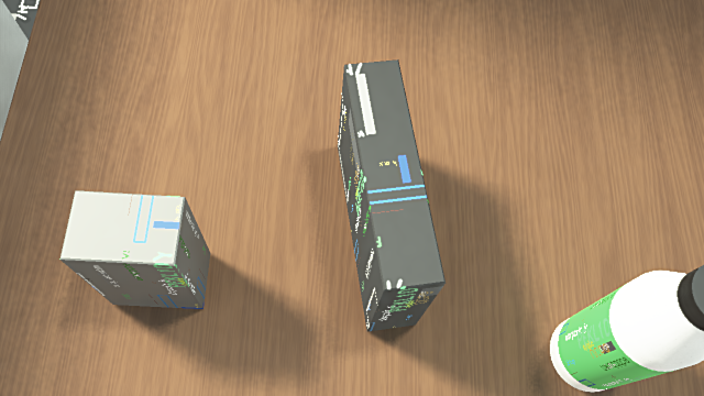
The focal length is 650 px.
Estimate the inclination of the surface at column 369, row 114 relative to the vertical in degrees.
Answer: ~90°.
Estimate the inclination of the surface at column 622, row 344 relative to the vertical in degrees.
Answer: ~0°.
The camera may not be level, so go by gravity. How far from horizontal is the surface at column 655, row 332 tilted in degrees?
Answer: ~70°.
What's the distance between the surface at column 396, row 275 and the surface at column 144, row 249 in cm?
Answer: ~13.1 centimetres.
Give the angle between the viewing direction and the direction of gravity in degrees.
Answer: ~23°.
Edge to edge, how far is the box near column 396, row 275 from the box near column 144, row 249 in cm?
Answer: ~9.6 centimetres.
